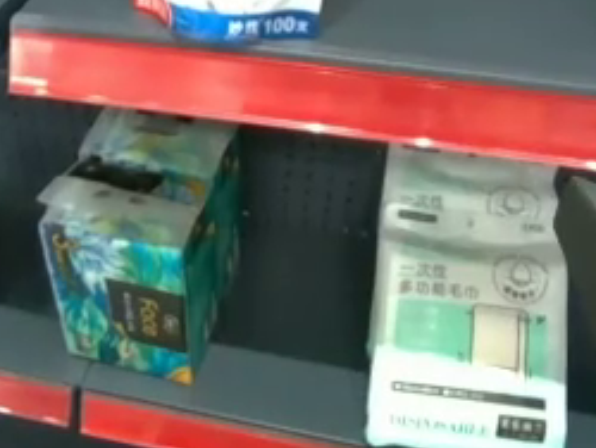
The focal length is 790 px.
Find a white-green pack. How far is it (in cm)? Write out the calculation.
Position in the image: (468, 322)
Edge pixels: (374, 302), (564, 313)
Span in pixels = sqrt((564 - 374)^2 + (313 - 302)^2) = 190 px
Physical span: about 16.7 cm
Distance from the camera = focal length * physical span / span in pixels = 790 * 16.7 / 190 = 69.4 cm
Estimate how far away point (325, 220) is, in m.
0.867
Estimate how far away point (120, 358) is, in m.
0.731
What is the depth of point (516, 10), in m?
0.495
